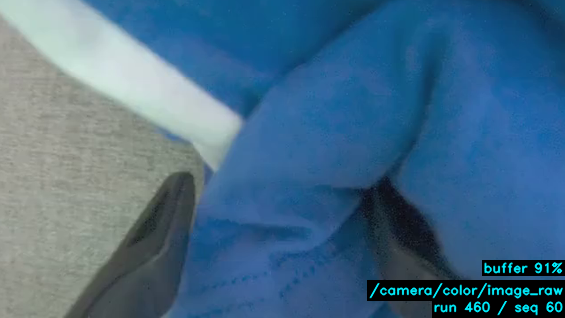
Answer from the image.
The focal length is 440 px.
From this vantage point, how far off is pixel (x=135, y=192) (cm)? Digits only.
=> 12.2
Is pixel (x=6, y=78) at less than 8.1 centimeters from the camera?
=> no
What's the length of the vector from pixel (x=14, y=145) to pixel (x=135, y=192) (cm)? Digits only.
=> 4.9
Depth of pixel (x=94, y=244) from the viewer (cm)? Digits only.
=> 12.5
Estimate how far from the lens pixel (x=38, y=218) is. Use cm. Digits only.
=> 13.1
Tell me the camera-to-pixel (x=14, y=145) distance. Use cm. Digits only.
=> 13.5
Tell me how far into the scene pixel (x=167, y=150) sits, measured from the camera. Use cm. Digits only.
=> 12.0
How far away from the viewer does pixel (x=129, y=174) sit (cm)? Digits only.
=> 12.3
